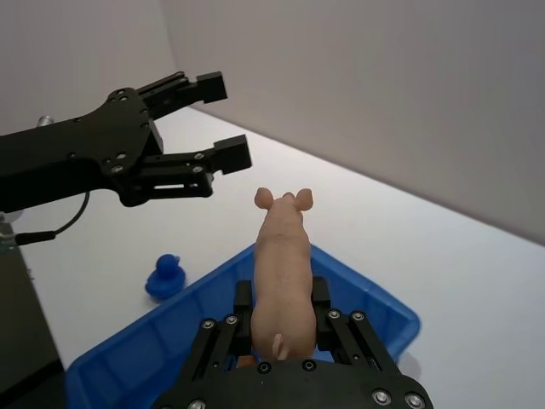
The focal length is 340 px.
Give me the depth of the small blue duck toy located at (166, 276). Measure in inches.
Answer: 15.7
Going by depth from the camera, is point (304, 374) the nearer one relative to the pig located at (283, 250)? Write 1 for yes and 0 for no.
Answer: 1
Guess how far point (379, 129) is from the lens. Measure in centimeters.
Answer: 52.3
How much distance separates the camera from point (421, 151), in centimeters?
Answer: 48.5
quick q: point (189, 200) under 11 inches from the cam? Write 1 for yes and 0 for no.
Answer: 0
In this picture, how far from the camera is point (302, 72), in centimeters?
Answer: 58.6
